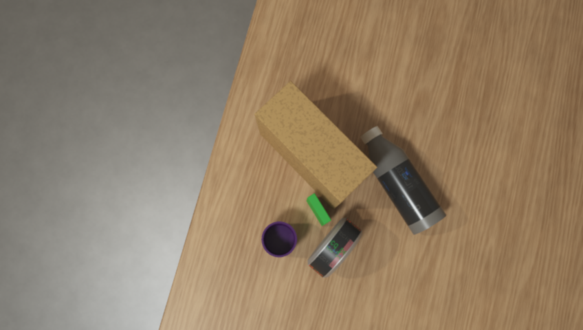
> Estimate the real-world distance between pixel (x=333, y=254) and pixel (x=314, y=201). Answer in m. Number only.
0.08
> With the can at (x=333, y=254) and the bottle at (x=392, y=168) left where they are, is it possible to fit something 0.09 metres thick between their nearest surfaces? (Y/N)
N
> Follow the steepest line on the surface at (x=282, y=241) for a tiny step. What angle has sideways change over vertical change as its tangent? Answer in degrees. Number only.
90
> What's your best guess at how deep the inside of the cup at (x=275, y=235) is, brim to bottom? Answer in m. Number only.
0.05
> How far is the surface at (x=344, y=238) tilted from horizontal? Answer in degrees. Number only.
22
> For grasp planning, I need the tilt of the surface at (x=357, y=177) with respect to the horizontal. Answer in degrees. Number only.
0
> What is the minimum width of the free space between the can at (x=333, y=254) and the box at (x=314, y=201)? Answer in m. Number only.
0.01
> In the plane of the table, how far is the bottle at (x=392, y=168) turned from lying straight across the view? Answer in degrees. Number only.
59
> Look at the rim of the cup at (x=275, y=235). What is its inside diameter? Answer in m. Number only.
0.04
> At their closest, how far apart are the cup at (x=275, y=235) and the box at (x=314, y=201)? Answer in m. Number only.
0.04
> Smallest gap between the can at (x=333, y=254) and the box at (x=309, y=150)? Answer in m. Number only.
0.02
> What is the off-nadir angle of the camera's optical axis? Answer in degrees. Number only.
9
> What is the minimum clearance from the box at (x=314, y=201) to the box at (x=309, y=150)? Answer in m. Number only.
0.01
